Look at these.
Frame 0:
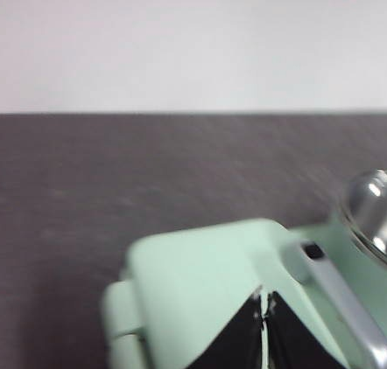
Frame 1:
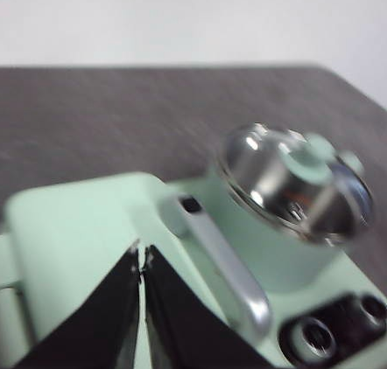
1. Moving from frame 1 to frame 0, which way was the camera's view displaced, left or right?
left
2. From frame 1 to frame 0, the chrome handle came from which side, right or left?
left
